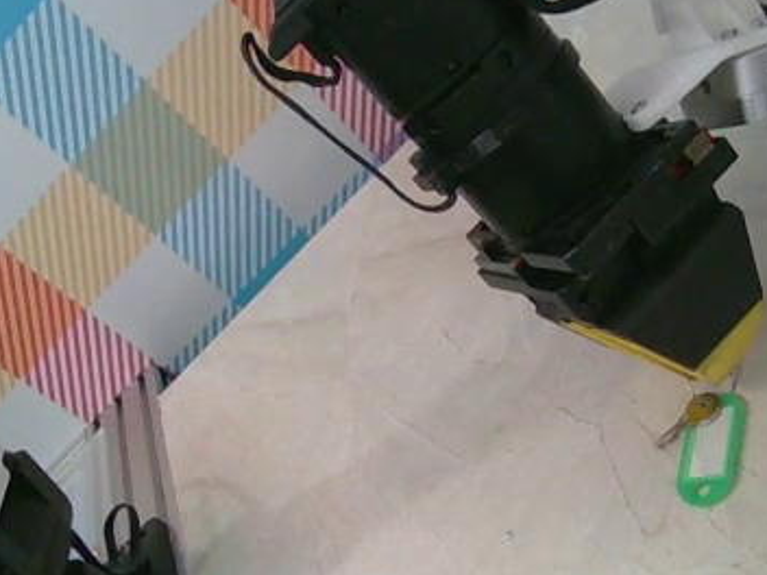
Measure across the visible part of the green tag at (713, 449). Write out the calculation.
Actual span ~ 2.1 cm
Endpoints: (683, 444), (738, 454)
Apparent span = sqrt((738 - 683)**2 + (454 - 444)**2) = 56 px
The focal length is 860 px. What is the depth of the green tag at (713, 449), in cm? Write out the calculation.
Distance = focal length * actual span / apparent span = 860 * 2.1 / 56 = 32.2 cm
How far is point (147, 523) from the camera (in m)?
0.571
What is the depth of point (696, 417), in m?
0.333
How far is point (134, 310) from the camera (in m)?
0.729
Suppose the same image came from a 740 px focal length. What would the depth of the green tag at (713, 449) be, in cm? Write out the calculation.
Distance = focal length * actual span / apparent span = 740 * 2.1 / 56 = 27.8 cm
